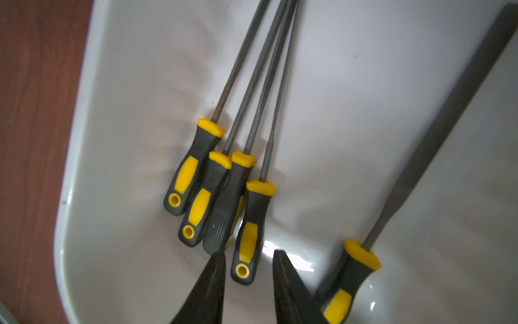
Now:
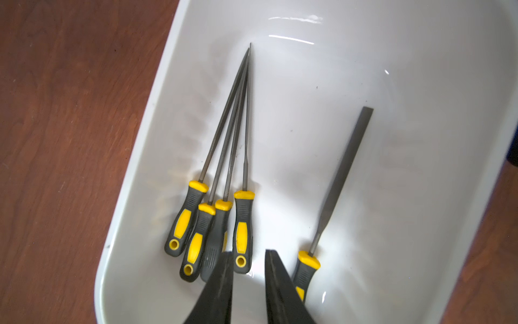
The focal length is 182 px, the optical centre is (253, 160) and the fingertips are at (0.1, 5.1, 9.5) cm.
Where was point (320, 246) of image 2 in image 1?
[383, 238]
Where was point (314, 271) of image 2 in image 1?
[369, 272]
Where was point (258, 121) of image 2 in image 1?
[304, 42]
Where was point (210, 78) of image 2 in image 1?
out of view
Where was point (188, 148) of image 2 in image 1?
[196, 78]
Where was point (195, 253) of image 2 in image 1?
[199, 213]
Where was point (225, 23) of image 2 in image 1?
out of view
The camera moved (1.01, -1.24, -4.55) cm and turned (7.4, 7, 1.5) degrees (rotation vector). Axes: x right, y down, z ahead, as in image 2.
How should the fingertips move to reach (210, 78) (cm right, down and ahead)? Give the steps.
In image 1: out of view, so can't triangulate
Depth by eye ≈ 14.6 cm
Right of the camera ≈ -3.4 cm
Down from the camera ≈ -6.1 cm
From the fingertips = (right, down, depth) − fingertips = (-3.4, -6.1, 14.6) − (0.1, 5.1, 9.5) = (-3.5, -11.2, 5.1) cm
Between the fingers? no
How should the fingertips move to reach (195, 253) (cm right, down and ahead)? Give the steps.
In image 1: (199, 213)
Lens distortion: small, but non-square pixels can throw off triangulation
Depth by eye ≈ 15.1 cm
Right of the camera ≈ -4.8 cm
Down from the camera ≈ 7.2 cm
From the fingertips = (right, down, depth) − fingertips = (-4.8, 7.2, 15.1) − (0.1, 5.1, 9.5) = (-4.9, 2.1, 5.6) cm
Between the fingers? no
